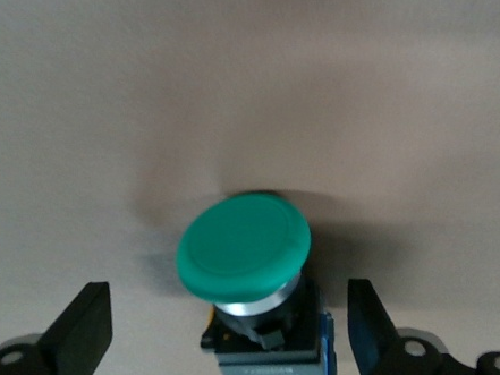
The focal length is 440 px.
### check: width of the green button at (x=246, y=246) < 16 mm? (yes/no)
No

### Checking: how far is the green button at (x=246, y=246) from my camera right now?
119 mm.

